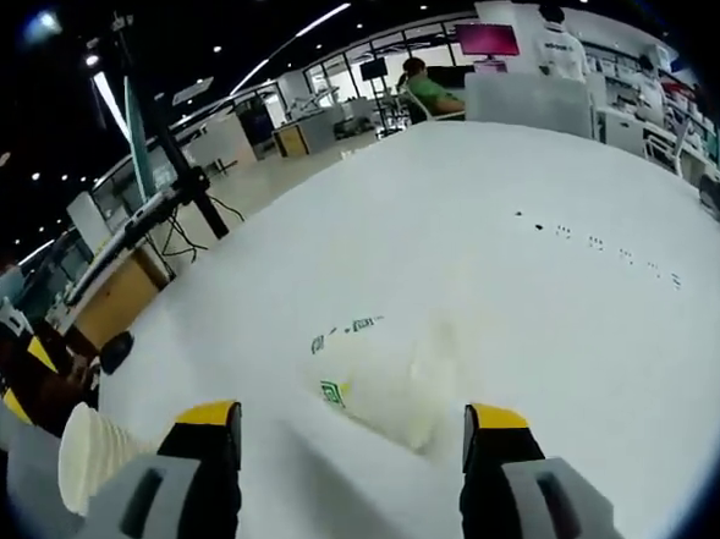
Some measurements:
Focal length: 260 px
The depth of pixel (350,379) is 12.4 cm.
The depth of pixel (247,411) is 17.5 cm.
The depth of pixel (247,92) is 436.0 cm.
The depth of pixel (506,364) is 15.0 cm.
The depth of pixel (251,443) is 15.2 cm.
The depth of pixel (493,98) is 61.1 cm.
